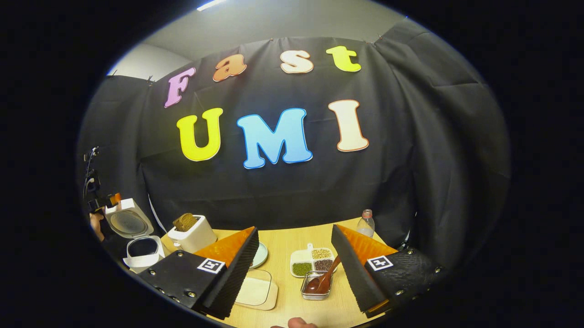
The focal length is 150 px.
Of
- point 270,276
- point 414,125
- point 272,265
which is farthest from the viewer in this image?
point 414,125

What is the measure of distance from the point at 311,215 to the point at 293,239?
206mm

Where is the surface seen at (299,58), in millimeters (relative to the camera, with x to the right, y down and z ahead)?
(43, -784, 692)

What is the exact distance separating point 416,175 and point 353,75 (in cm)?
78.0

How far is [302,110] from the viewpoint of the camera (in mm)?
713

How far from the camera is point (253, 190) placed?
2.397 feet

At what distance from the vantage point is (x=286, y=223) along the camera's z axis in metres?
0.751

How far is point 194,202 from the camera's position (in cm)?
71.2

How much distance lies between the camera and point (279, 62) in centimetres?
68.2

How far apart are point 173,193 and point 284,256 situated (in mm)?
785

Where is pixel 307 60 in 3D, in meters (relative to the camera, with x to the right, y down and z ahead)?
(0.092, -0.762, 0.695)

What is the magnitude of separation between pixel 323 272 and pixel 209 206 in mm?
704

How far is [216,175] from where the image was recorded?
28.06 inches

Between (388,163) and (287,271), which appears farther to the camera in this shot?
(388,163)

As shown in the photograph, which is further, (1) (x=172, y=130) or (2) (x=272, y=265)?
(1) (x=172, y=130)

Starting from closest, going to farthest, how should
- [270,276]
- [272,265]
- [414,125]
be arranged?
[270,276] < [272,265] < [414,125]

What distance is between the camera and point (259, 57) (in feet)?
2.189

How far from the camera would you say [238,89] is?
0.678 metres

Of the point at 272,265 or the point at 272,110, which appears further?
the point at 272,110

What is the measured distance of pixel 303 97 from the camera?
2.325ft

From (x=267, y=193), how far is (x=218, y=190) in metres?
0.274

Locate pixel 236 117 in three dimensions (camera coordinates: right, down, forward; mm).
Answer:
(-297, -293, 694)

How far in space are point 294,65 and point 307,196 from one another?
2.859 ft
